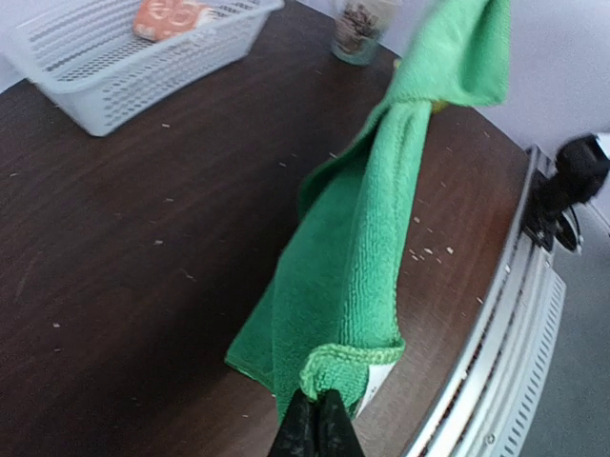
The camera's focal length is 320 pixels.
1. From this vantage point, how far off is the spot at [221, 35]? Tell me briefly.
Close to 33.9 cm.
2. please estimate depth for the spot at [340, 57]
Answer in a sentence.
The depth is 51.6 cm.
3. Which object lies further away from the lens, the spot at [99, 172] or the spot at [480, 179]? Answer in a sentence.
The farther one is the spot at [480, 179].
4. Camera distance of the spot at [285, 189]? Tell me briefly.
Roughly 33.5 cm.
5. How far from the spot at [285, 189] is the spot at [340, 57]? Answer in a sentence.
It's about 33.8 cm.
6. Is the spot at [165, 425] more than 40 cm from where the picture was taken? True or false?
false
